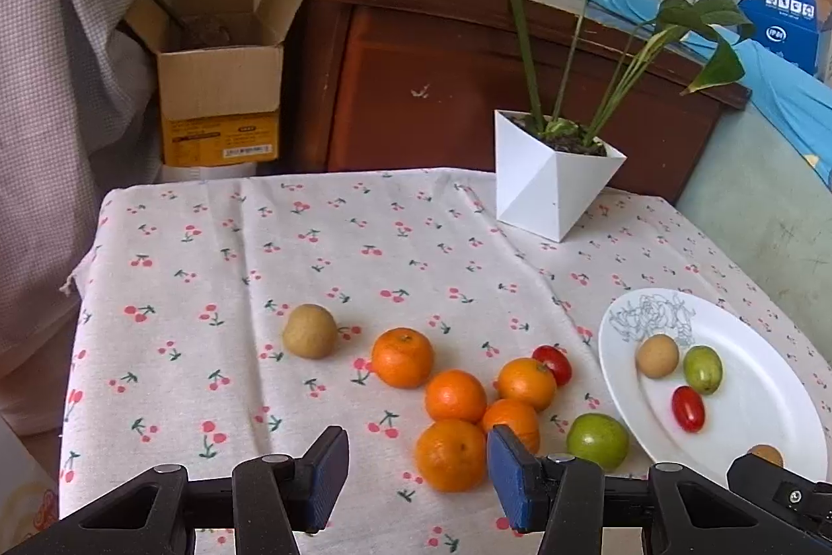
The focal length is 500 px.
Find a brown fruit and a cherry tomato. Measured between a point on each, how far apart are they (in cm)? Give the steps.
Brown fruit: pixel (310, 331), depth ≈ 23.7 cm
Cherry tomato: pixel (552, 362), depth ≈ 27.0 cm
Difference in the image plane ≈ 12.9 cm
Depth difference = 27.0 - 23.7 = 3.3 cm
Total distance = √(difference in the image plane² + depth difference²) = √(12.9² + 3.3²) = 13.3 cm
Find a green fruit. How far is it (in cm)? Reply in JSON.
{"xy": [599, 440], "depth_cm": 22.4}
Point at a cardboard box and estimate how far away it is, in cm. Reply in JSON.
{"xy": [217, 81], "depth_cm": 40.9}
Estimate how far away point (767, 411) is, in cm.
29.4
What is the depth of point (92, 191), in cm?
36.4
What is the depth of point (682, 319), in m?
0.342
